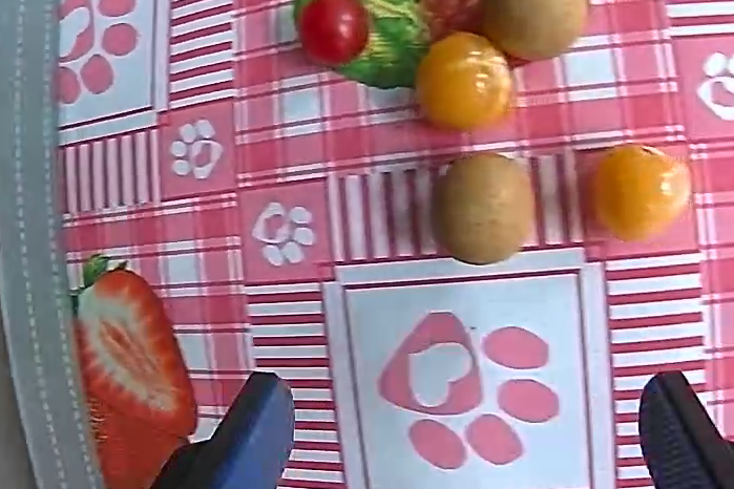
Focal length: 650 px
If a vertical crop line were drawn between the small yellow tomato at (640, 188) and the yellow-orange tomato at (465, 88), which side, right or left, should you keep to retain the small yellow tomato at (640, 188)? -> right
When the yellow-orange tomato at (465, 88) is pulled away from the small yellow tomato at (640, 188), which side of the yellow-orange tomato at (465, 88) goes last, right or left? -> right
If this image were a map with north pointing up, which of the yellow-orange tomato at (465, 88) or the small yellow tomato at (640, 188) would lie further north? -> the yellow-orange tomato
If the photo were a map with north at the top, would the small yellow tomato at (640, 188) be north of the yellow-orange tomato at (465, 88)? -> no
